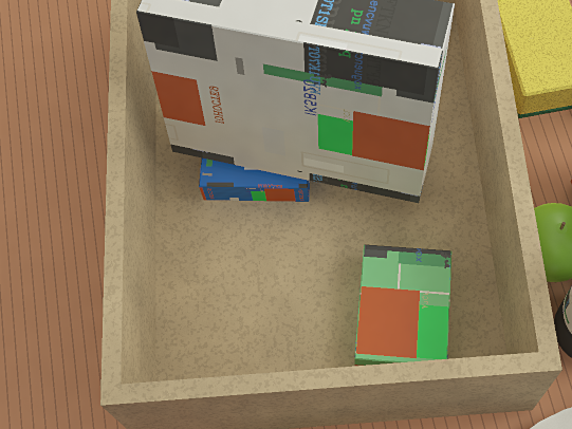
**Estimate how far from the lens the spot at 319,53 is.
[1] 94 cm [2] 64 cm**
2

**How far do you reckon the spot at 158,425 is from the spot at 15,25?
[1] 42 cm [2] 22 cm**
1

**The spot at 372,135 is less than 50 cm from camera, true?
[1] Yes [2] No**
2

**I'd like the distance from the camera to the spot at 45,93.
[1] 31 cm [2] 18 cm [3] 52 cm [4] 87 cm**
4

**Which is farther away in this picture, the spot at 15,25 or the spot at 127,336?
[1] the spot at 127,336 [2] the spot at 15,25**
2

**Need depth of the spot at 158,425 from the camera.
[1] 70 cm [2] 107 cm**
1

**What's the z-distance of the spot at 114,323 from the camera?
[1] 33 cm [2] 65 cm [3] 132 cm [4] 265 cm**
2

**Distance of the spot at 319,53 relative to the spot at 127,336?
[1] 23 cm [2] 49 cm [3] 101 cm**
1

